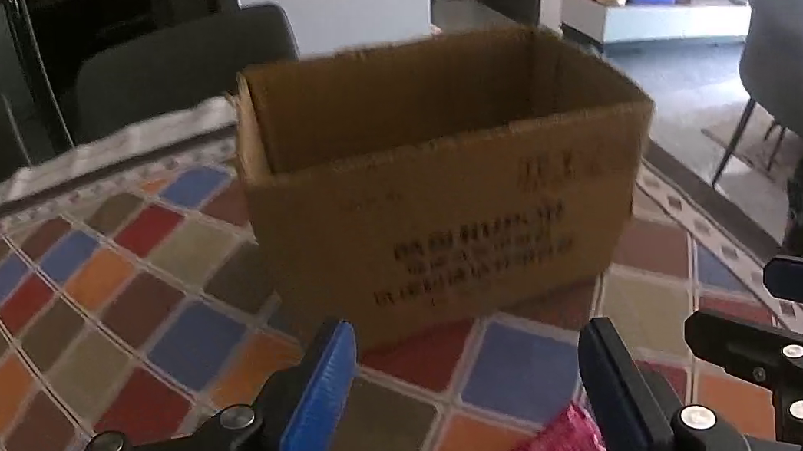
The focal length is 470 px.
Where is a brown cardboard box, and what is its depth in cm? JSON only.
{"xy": [427, 181], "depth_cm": 22.4}
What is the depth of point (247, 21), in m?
0.615
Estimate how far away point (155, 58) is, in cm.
56.6
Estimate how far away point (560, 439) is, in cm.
23.7
